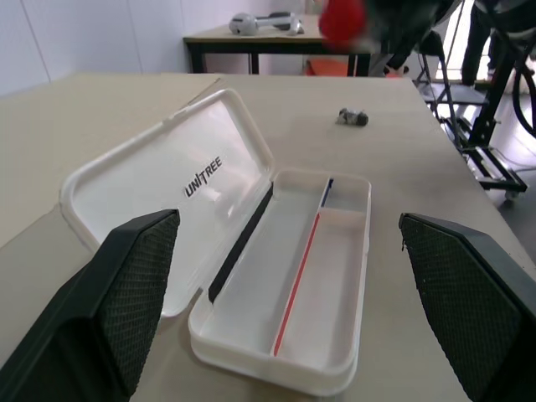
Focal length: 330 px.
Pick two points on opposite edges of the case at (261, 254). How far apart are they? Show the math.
Actual size ≈ 16.2 cm
Endpoints: (108, 152), (360, 321)
Apparent size = sqrt((360 - 108)^2 + (321 - 152)^2) = 303 px
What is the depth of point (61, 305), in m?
0.06
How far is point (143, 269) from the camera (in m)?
0.07
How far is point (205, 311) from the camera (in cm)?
19.7
